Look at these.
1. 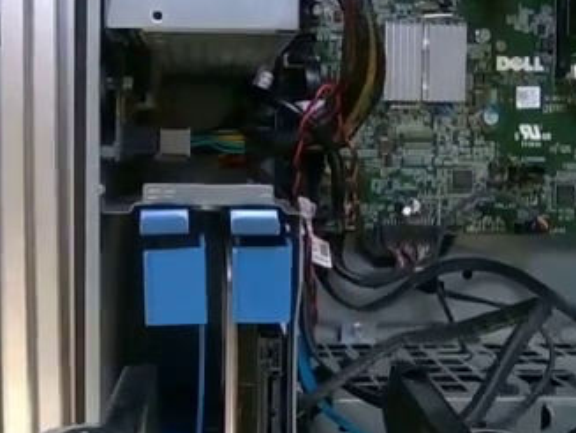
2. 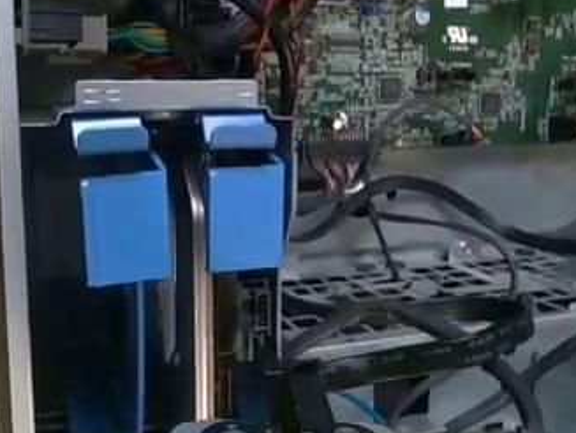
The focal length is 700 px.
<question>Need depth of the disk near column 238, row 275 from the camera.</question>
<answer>18.1 cm</answer>
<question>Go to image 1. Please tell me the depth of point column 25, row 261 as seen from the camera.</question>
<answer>38.3 cm</answer>
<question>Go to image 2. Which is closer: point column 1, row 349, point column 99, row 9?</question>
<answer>Point column 1, row 349</answer>
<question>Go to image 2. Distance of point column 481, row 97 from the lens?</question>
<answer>36.0 cm</answer>
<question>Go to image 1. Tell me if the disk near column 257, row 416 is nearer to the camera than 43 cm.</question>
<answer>Yes</answer>
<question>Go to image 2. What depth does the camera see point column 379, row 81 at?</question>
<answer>33.4 cm</answer>
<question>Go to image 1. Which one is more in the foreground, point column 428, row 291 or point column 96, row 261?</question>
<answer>Point column 96, row 261</answer>
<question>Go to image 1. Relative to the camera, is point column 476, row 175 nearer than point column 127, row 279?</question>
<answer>No</answer>
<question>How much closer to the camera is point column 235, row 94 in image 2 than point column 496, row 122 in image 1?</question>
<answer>21.4 cm</answer>
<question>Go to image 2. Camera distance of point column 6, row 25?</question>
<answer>13.3 cm</answer>
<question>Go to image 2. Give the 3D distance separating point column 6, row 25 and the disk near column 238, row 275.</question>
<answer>8.4 cm</answer>
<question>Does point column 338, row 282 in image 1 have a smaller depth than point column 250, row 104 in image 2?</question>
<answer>No</answer>
